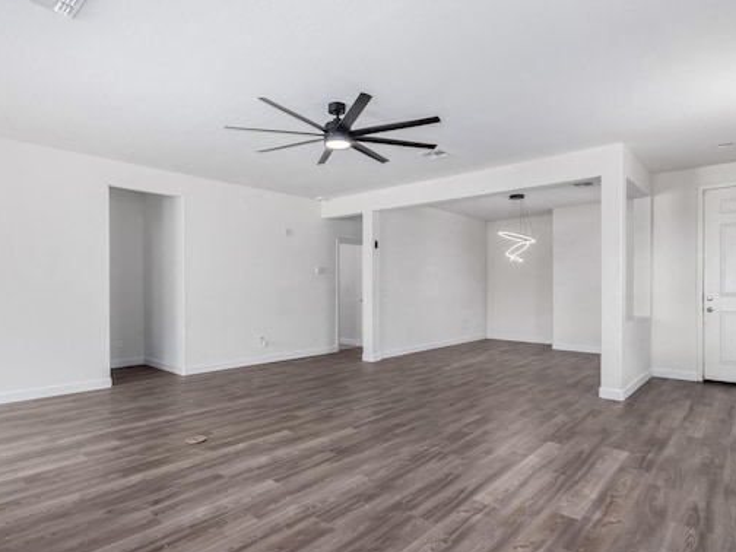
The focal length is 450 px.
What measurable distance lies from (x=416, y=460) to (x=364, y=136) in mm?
2579

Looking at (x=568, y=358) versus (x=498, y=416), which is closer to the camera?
(x=498, y=416)

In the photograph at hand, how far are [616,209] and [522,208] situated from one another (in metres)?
3.94

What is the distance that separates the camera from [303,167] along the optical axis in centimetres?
566

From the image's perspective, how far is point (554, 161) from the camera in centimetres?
517

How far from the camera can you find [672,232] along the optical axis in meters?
5.89

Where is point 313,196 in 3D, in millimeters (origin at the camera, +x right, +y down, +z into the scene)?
(-910, -1319, 7563)

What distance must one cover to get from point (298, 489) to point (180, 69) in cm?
287

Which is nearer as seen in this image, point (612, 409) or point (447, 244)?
point (612, 409)

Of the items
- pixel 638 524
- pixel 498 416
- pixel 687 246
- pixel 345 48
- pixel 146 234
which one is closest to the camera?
pixel 638 524

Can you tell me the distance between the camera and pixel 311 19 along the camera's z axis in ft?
8.36

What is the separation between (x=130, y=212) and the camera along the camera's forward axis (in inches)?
276

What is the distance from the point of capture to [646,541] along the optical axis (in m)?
2.15

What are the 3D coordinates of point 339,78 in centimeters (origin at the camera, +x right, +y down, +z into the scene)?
(-20, -139, 323)

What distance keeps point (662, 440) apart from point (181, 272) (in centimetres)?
567

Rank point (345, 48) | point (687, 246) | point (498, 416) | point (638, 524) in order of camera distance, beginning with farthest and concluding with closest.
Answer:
1. point (687, 246)
2. point (498, 416)
3. point (345, 48)
4. point (638, 524)

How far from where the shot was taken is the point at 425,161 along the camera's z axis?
5376 mm

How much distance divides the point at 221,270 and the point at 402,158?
3102 millimetres

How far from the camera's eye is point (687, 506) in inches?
98.4

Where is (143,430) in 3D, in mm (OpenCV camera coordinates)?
(-1909, 1313, 3820)

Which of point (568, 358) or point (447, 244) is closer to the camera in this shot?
point (568, 358)

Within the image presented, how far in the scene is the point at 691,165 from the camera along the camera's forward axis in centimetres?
563

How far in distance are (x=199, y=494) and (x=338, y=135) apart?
2.66 meters
